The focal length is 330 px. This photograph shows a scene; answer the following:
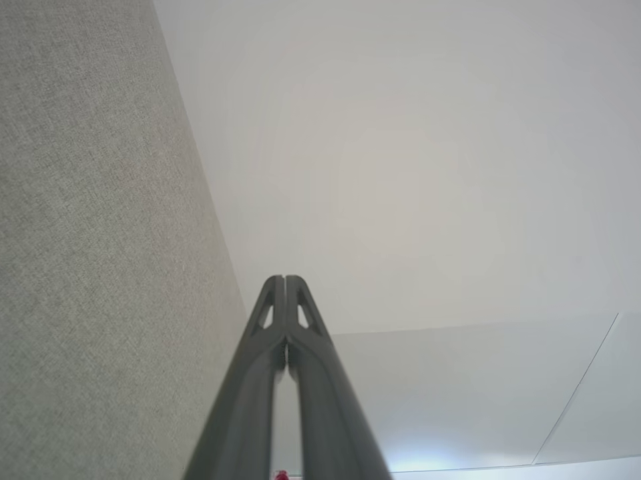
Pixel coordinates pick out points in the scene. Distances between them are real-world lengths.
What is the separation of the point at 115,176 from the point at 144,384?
0.14 meters

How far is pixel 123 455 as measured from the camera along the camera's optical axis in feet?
0.62

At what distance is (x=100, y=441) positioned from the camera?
171mm

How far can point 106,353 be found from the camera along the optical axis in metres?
0.18

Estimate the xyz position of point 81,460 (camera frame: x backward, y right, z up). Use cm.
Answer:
(-15.8, -12.7, -11.9)

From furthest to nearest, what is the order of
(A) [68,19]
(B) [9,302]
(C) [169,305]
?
(C) [169,305]
(A) [68,19]
(B) [9,302]

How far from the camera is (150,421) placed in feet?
0.71

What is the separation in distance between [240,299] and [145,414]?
26.6 cm

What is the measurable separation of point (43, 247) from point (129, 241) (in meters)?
0.07

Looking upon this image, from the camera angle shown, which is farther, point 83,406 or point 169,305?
point 169,305

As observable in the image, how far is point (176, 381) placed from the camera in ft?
0.83

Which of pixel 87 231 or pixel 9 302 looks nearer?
pixel 9 302

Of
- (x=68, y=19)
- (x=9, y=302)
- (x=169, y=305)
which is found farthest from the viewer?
(x=169, y=305)

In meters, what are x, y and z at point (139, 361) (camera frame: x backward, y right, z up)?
(-0.209, -0.123, -0.083)

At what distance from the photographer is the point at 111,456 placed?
17.9cm

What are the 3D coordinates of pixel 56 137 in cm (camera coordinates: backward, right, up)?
(-15.7, -14.3, 5.6)

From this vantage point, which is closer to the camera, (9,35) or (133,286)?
(9,35)

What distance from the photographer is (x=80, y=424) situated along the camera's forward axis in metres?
0.16

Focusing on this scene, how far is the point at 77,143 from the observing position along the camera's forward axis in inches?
6.75

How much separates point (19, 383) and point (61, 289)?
0.05 meters

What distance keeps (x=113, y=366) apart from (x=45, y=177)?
116 millimetres

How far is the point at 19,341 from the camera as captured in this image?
0.13 meters
